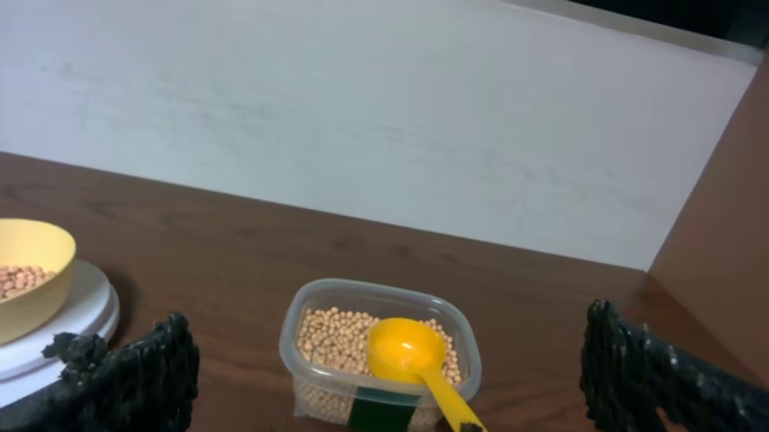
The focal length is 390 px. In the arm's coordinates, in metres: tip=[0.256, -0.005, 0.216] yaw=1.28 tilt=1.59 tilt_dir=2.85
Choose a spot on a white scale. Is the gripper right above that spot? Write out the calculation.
White scale: at (87, 316)
Where the gripper would land: below the image
Error right in the image ≈ -0.208 m
Error up in the image ≈ 0.180 m
Image right, in the arm's axes = (cos(yaw), sin(yaw)) = (cos(1.28), sin(1.28)) = (0.287, 0.958)
Image up, in the arm's axes = (-sin(yaw), cos(yaw)) = (-0.958, 0.287)
Move = error right × image right + error up × image up = -0.208 × (0.287, 0.958) + 0.180 × (-0.958, 0.287) = (-0.232, -0.148) m
New position = tip + move = (0.256, -0.005) + (-0.232, -0.148) = (0.024, -0.153) m
Distance to move = √((-0.232)² + (-0.148)²) = 0.275 m
Lined up (within 0.02 m)? 0.275 ≥ 0.02, so no
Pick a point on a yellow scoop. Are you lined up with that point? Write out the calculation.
Yellow scoop: at (406, 348)
Where the gripper would land: below the image
Error right in the image ≈ 0.050 m
Error up in the image ≈ 0.175 m
Image right, in the arm's axes = (cos(yaw), sin(yaw)) = (cos(1.28), sin(1.28)) = (0.287, 0.958)
Image up, in the arm's axes = (-sin(yaw), cos(yaw)) = (-0.958, 0.287)
Move = error right × image right + error up × image up = 0.050 × (0.287, 0.958) + 0.175 × (-0.958, 0.287) = (-0.153, 0.098) m
New position = tip + move = (0.256, -0.005) + (-0.153, 0.098) = (0.103, 0.093) m
Distance to move = √((-0.153)² + 0.098²) = 0.182 m
Lined up (within 0.02 m)? 0.182 ≥ 0.02, so no
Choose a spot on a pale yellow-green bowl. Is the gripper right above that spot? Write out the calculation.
Pale yellow-green bowl: at (36, 244)
Where the gripper would land: below the image
Error right in the image ≈ -0.271 m
Error up in the image ≈ 0.216 m
Image right, in the arm's axes = (cos(yaw), sin(yaw)) = (cos(1.28), sin(1.28)) = (0.287, 0.958)
Image up, in the arm's axes = (-sin(yaw), cos(yaw)) = (-0.958, 0.287)
Move = error right × image right + error up × image up = -0.271 × (0.287, 0.958) + 0.216 × (-0.958, 0.287) = (-0.285, -0.198) m
New position = tip + move = (0.256, -0.005) + (-0.285, -0.198) = (-0.029, -0.203) m
Distance to move = √((-0.285)² + (-0.198)²) = 0.347 m
Lined up (within 0.02 m)? 0.347 ≥ 0.02, so no
